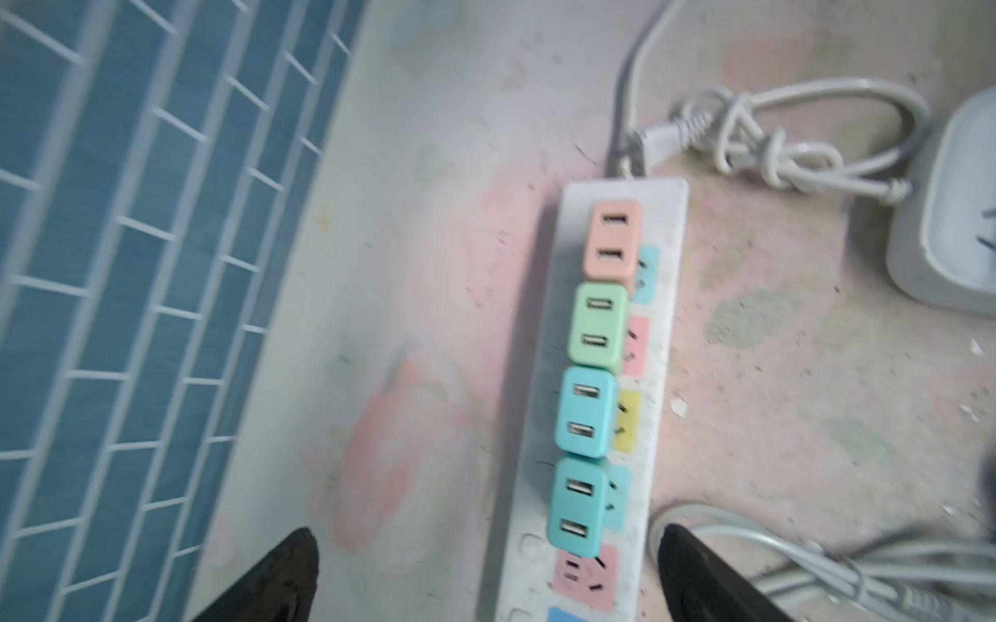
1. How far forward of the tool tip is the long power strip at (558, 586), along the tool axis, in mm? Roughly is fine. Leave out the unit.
59
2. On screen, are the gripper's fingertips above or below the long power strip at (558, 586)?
above
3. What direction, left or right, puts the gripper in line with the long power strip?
right
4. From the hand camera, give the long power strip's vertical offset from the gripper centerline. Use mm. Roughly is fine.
131 down
